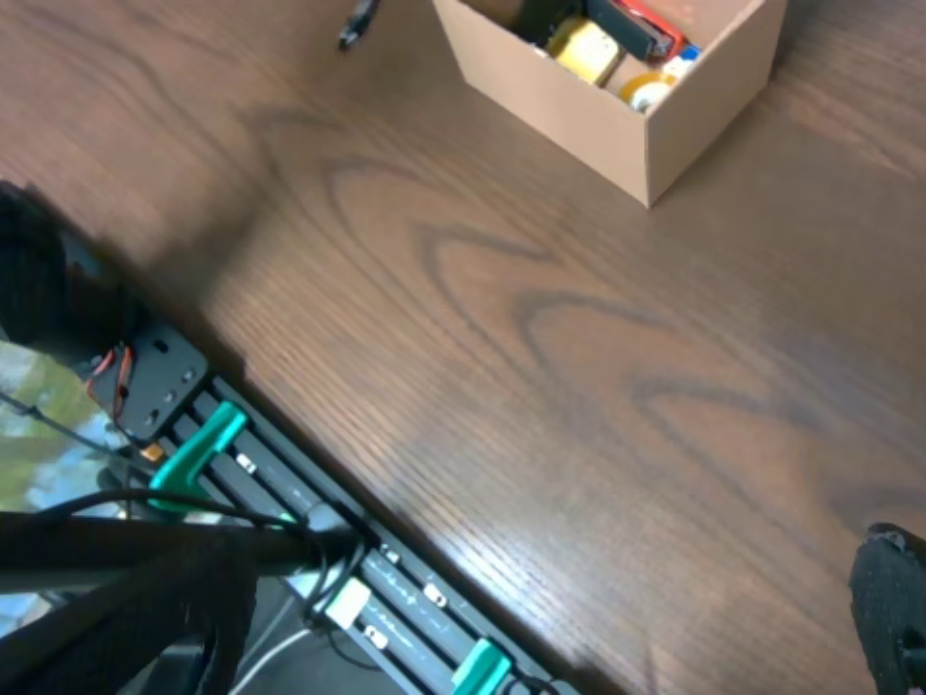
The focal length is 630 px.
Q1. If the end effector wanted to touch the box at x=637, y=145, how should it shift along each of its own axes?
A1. right 5.5 cm; up 2.3 cm; forward 33.0 cm

